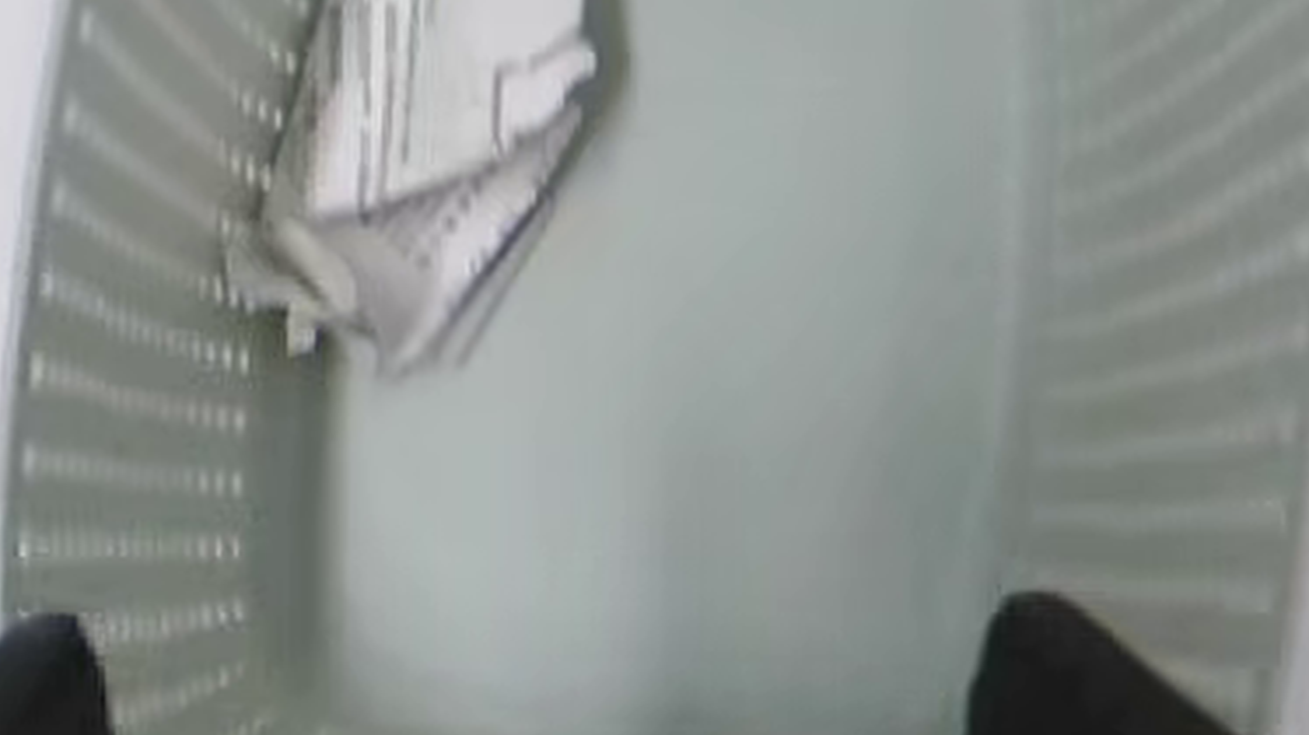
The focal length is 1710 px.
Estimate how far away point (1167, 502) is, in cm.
25.5
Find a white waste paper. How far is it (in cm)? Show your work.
Position in the image: (432, 127)
Edges: (302, 88), (554, 184)
Size in the image = √((554 − 302)² + (184 − 88)²) = 270 px
Actual size ≈ 4.4 cm
Distance = focal length × actual size / size in the image = 1710 × 4.4 / 270 = 27.9 cm
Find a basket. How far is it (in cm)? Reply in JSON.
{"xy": [540, 670], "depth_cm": 27.6}
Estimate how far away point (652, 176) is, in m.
0.286
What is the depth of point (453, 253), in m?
0.277
